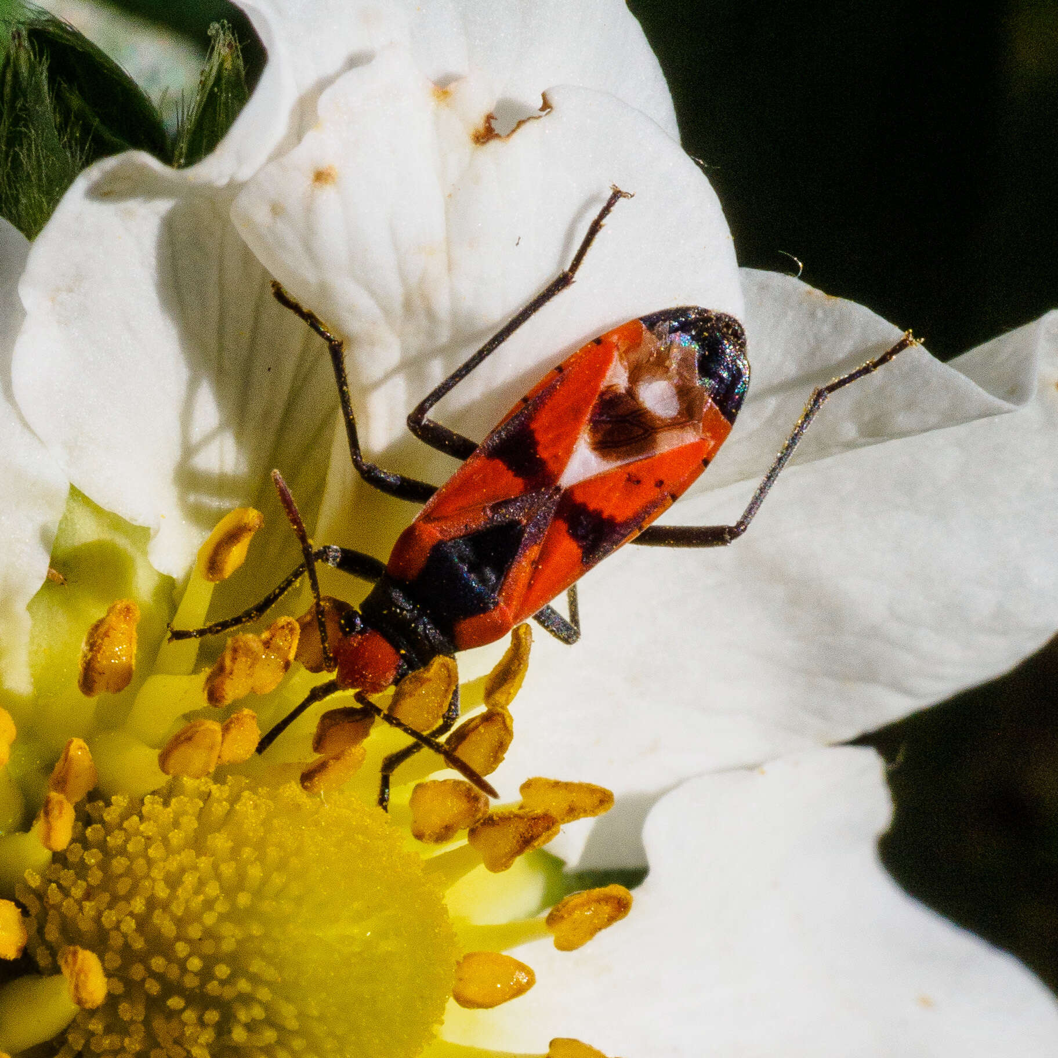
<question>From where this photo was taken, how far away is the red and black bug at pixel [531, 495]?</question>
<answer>1.5 inches</answer>
